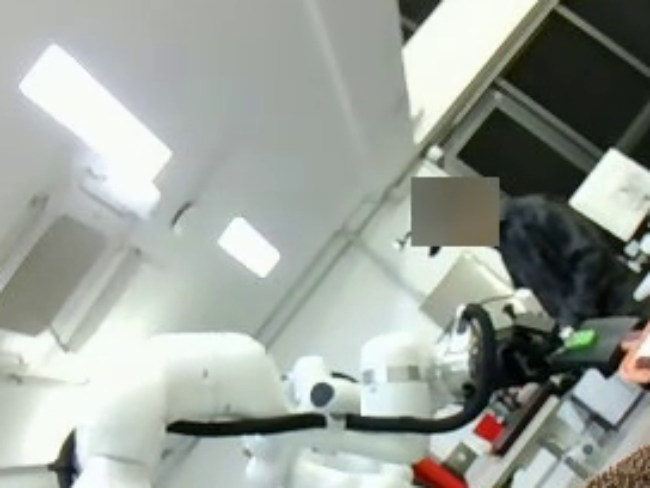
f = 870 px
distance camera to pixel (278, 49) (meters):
3.72
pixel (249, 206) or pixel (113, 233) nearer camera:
pixel (113, 233)
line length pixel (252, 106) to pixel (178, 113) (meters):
0.57
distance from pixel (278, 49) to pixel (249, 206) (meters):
1.06
